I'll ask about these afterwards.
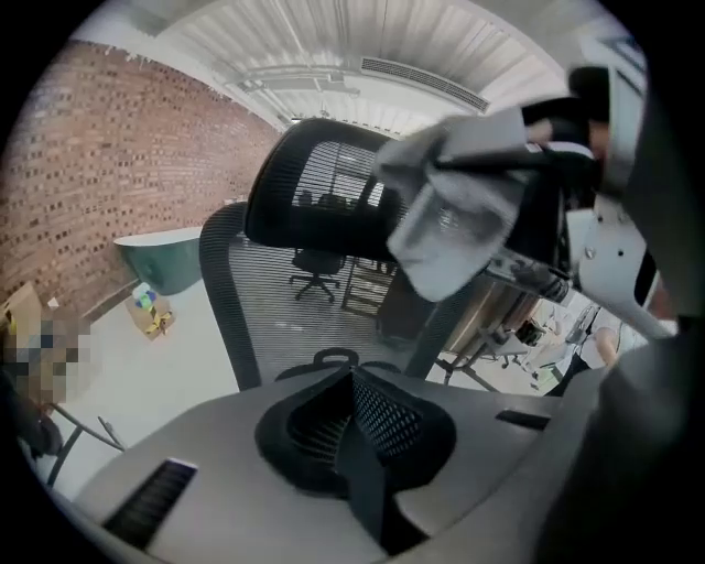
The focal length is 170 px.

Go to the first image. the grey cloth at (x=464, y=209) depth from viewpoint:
9.3 cm.
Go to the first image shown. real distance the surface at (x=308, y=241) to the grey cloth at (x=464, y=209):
16.2 cm.
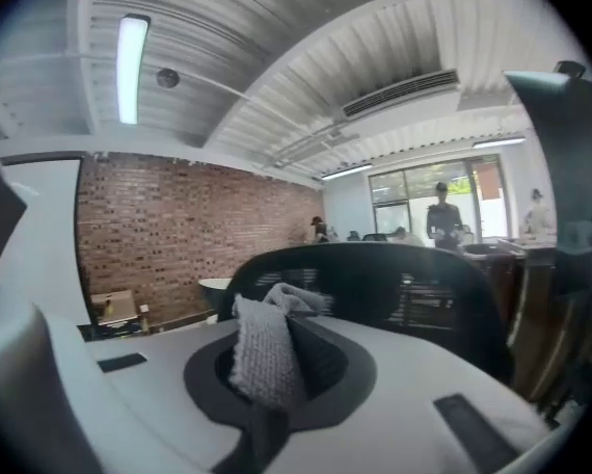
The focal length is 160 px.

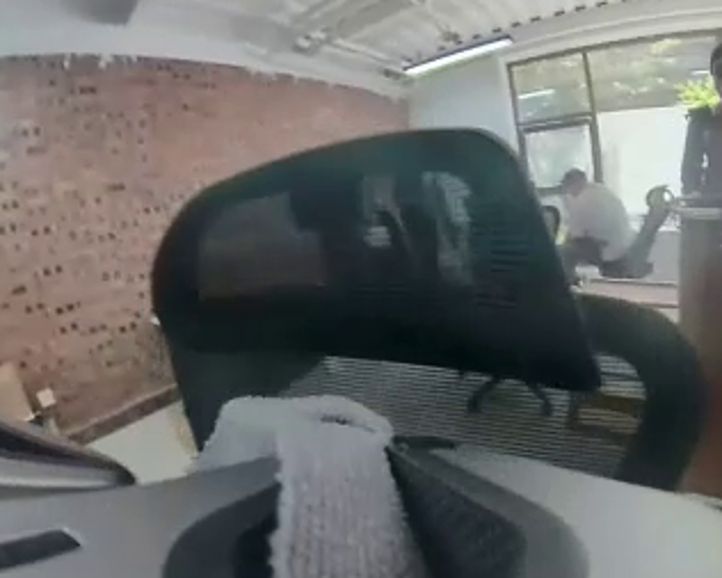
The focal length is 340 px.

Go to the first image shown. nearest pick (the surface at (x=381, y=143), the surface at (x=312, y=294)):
The surface at (x=381, y=143).
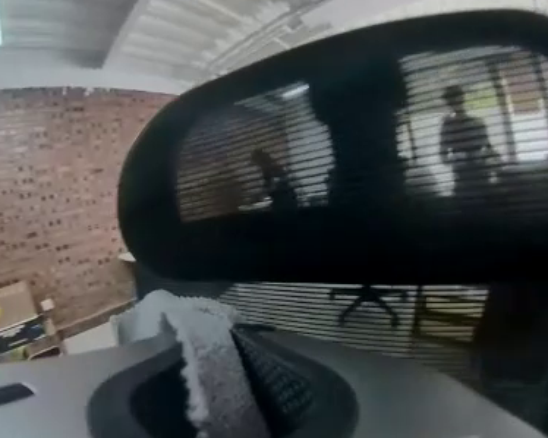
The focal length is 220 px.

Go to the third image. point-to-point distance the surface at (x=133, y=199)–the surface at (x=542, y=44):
433.9 cm.
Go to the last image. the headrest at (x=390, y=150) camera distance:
10.8 cm.
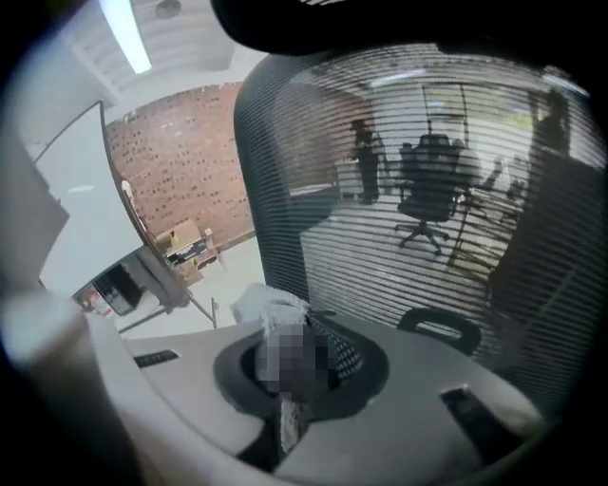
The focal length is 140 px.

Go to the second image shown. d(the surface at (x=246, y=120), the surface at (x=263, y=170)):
121.9 cm.
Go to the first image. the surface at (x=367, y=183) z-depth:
17.2 cm.
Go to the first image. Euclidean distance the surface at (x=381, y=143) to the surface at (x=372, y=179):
4.3 cm.
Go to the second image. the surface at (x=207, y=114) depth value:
161.2 cm.
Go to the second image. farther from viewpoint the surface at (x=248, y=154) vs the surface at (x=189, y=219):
The surface at (x=248, y=154).
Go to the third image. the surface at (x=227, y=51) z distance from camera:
248.5 cm.
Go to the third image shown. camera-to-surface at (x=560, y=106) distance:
330.4 cm.
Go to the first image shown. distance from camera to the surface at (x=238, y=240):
19.4 cm.
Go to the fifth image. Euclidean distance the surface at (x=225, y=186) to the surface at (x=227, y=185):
3.2 cm.
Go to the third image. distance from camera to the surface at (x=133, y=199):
213.9 cm.
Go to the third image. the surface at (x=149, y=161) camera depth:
218.7 cm.
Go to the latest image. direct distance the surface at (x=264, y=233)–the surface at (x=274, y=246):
2.0 cm.
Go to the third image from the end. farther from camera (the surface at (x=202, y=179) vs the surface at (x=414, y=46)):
The surface at (x=414, y=46).
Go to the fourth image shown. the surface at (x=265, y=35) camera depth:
204.0 cm.
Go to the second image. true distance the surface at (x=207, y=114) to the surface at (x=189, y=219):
152.8 cm.
